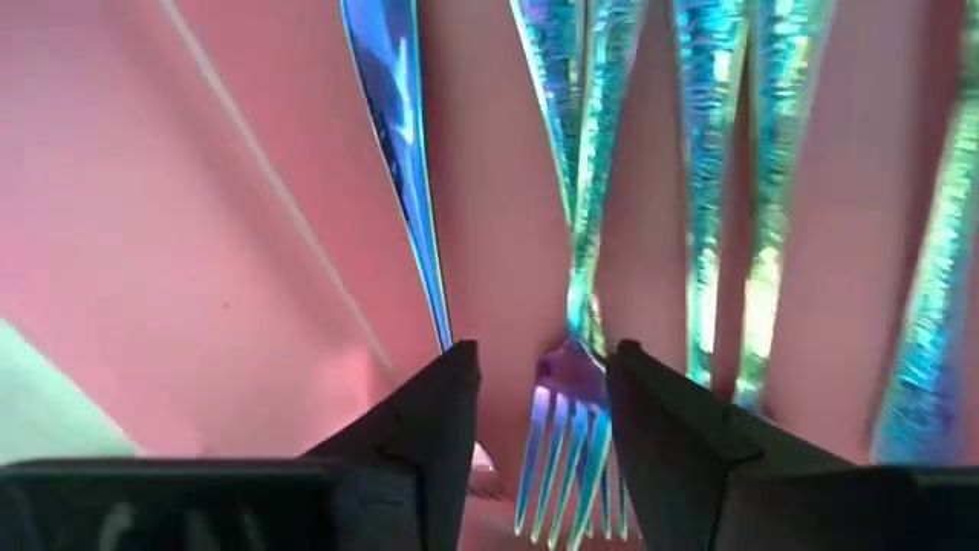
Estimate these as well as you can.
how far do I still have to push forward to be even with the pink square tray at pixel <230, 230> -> Approximately 4.3 centimeters
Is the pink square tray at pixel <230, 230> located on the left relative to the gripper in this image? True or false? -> True
